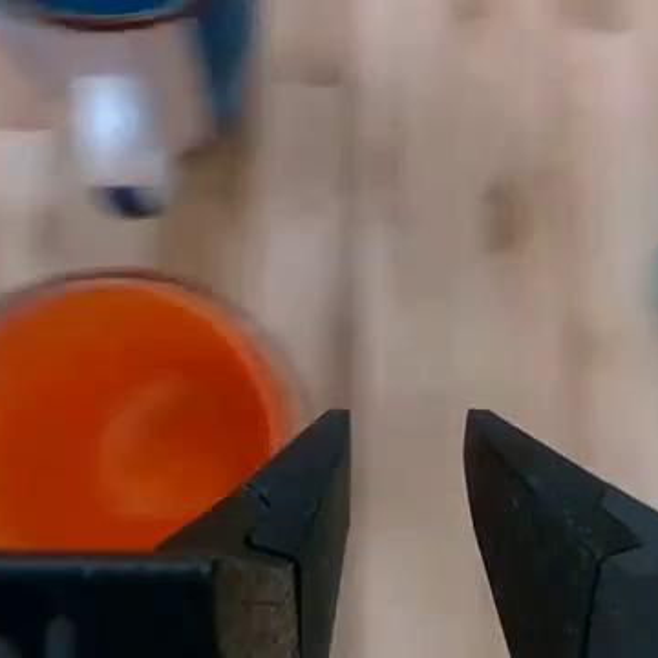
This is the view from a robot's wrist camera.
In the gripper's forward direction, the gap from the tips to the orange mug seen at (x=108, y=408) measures 8.1 cm.
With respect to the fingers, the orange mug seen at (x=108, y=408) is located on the left.
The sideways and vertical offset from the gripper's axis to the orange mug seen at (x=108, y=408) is 9.6 cm to the left and 3.6 cm down.
